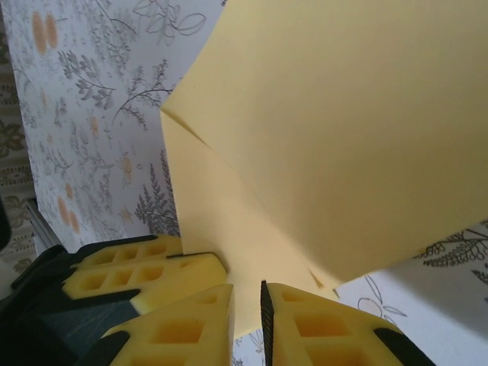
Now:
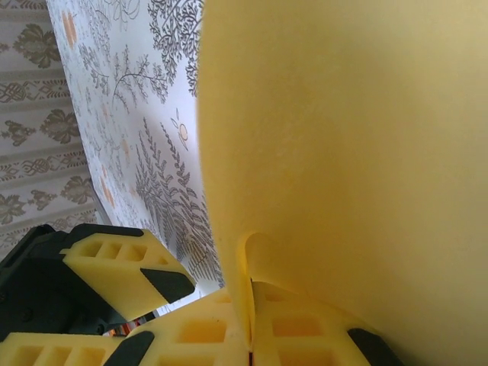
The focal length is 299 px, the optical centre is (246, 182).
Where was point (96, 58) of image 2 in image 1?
[94, 68]
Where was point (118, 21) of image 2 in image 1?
[155, 35]
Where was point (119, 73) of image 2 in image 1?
[139, 87]
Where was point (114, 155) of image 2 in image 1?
[99, 173]
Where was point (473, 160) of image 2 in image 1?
out of view
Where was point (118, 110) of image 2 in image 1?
[124, 125]
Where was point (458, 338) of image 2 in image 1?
out of view
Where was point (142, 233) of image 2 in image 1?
moved
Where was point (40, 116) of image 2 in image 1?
out of view
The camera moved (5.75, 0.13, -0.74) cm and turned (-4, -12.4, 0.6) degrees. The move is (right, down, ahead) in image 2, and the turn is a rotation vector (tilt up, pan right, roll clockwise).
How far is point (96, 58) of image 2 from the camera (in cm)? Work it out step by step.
In image 1: (94, 68)
Lens distortion: small
With the camera's turn undone = (94, 68) rotated by (4, 12.4, -0.6) degrees = (164, 55)
Disparity in x = 164 - 96 = 68 px
Pixels from centre = 164 - 246 = -82 px
Depth = (focal length * move right - pixels from centre * move ahead) / disparity = (299 * 5.75 - (-82) * (-0.74)) / 68 = (1719.25 - 60.68) / 68 = 1658.57 / 68 = 24.4 cm
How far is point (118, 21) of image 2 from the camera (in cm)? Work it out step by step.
In image 1: (155, 35)
Lens distortion: small
With the camera's turn undone = (155, 35) rotated by (4, 12.4, -0.6) degrees = (219, 16)
Disparity in x = 219 - 118 = 101 px
Pixels from centre = 219 - 246 = -27 px
Depth = (focal length * move right - pixels from centre * move ahead) / disparity = (299 * 5.75 - (-27) * (-0.74)) / 101 = (1719.25 - 19.98) / 101 = 1699.27 / 101 = 16.8 cm
